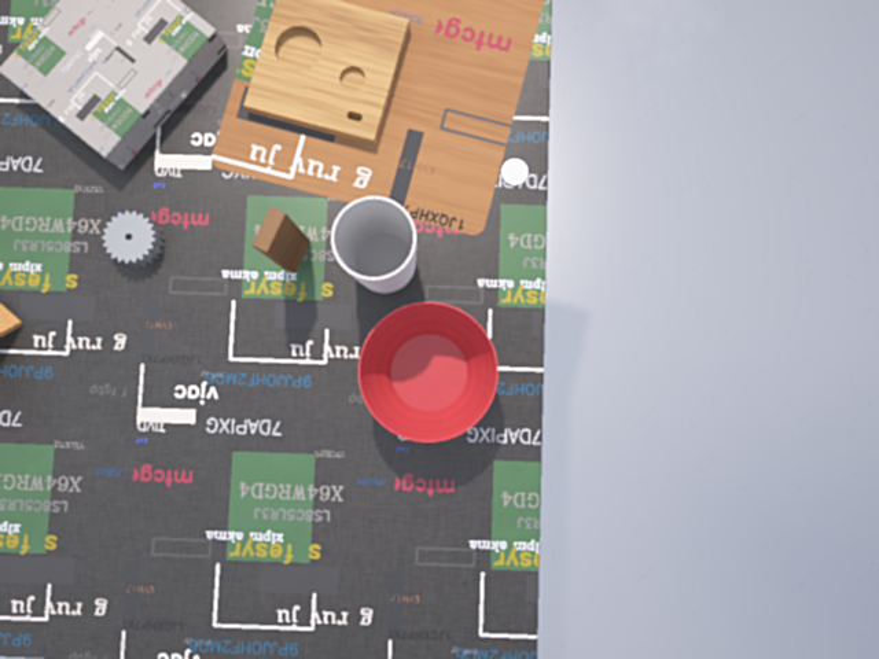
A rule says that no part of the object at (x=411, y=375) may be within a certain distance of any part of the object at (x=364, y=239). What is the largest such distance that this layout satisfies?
about 2.0 centimetres
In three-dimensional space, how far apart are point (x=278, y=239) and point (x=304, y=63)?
about 20.3 centimetres
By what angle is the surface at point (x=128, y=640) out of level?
about 0 deg
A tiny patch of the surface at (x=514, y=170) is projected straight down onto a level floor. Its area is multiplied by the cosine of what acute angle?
about 0 deg
